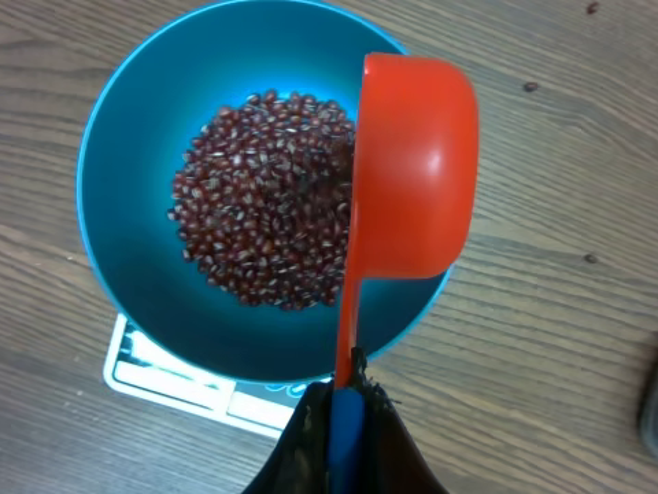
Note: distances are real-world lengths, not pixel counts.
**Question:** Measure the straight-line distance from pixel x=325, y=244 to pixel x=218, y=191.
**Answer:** 64 mm

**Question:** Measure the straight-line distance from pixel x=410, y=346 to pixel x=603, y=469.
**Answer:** 169 mm

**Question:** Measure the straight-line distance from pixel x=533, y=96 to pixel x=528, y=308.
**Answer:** 145 mm

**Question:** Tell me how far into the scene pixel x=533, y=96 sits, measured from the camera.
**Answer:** 295 mm

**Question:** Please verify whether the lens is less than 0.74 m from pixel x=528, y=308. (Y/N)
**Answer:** Y

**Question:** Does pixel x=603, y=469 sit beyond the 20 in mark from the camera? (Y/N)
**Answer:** N

